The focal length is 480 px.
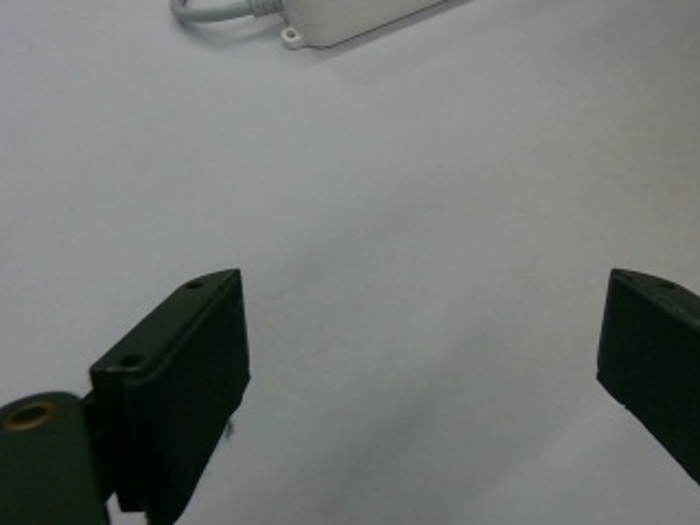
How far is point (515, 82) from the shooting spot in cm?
23.1

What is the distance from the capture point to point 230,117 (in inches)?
9.35

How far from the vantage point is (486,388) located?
0.503ft

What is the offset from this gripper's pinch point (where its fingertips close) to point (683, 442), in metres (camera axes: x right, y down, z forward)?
(0.036, 0.022, -0.039)

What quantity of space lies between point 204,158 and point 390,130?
8.7 centimetres

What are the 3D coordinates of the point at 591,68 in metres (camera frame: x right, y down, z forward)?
(0.123, -0.098, 0.230)

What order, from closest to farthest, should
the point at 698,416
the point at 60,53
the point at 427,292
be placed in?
the point at 698,416 → the point at 427,292 → the point at 60,53

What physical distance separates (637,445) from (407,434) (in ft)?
0.232

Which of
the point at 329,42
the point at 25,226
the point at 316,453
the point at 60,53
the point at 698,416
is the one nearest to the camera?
the point at 698,416

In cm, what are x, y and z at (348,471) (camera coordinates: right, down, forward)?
(0.0, 6.4, 14.6)

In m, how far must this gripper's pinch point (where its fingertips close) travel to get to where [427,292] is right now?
0.063

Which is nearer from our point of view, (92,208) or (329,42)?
(92,208)

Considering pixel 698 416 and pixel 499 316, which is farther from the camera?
pixel 499 316

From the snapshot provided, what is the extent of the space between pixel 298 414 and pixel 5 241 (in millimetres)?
150

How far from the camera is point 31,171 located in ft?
0.761

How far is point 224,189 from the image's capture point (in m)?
0.213

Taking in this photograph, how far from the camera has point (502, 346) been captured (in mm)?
160

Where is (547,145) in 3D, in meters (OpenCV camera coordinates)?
(0.089, -0.053, 0.206)

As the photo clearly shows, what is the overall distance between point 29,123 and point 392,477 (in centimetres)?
24.5

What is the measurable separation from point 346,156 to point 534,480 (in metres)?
0.148

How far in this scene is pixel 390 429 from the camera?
15.0cm

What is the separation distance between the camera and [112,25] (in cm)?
29.3

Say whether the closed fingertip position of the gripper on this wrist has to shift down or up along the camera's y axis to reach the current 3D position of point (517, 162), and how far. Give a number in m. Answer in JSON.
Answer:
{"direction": "up", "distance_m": 0.051}

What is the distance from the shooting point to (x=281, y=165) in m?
0.217

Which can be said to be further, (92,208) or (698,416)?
(92,208)

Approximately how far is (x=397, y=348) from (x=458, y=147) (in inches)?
3.93

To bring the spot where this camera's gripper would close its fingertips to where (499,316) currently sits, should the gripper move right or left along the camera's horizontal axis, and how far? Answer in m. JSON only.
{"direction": "right", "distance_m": 0.035}
